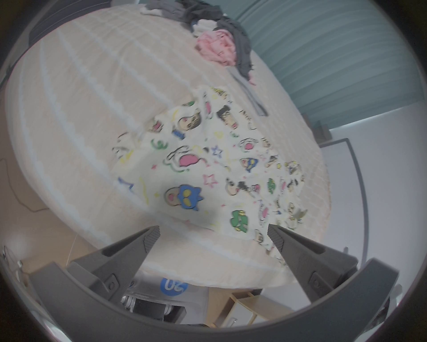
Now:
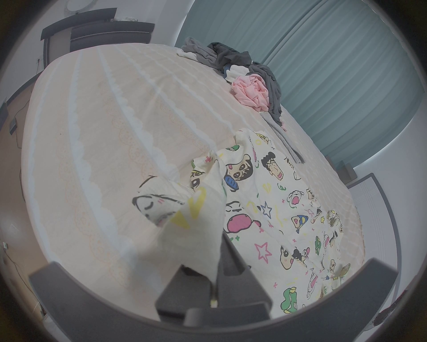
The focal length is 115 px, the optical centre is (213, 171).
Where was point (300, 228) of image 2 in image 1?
[252, 169]
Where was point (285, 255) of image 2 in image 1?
[231, 185]
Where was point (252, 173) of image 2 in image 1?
[201, 123]
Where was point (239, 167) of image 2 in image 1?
[192, 119]
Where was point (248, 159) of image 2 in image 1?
[198, 112]
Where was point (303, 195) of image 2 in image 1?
[257, 142]
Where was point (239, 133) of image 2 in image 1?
[195, 91]
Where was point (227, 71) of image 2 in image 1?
[194, 25]
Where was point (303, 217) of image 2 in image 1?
[253, 159]
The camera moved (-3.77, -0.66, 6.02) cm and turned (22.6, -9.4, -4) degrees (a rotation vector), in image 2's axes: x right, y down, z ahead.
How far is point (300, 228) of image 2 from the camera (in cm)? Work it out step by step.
Match in image 1: (252, 169)
Lens distortion: too large to triangulate
Depth by eye ~ 18.0 cm
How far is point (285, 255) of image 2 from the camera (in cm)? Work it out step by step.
Match in image 1: (231, 185)
Lens distortion: too large to triangulate
Depth by eye ~ 11.2 cm
